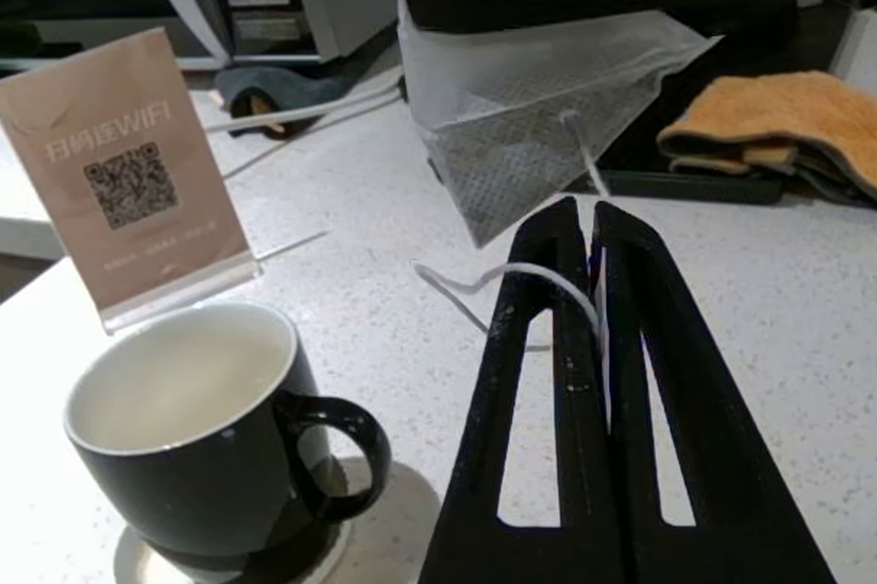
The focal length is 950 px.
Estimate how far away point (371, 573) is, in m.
0.395
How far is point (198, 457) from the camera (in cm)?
33.6
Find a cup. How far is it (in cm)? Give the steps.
Location: (223, 349)
Edges: (133, 331), (321, 555)
Size in the image = √((321 − 133)² + (555 − 331)²) = 292 px
Physical size ≈ 12.1 cm
Depth = focal length × physical size ÷ size in the image = 950 × 12.1 ÷ 292 = 39.4 cm
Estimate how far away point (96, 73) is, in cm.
52.7
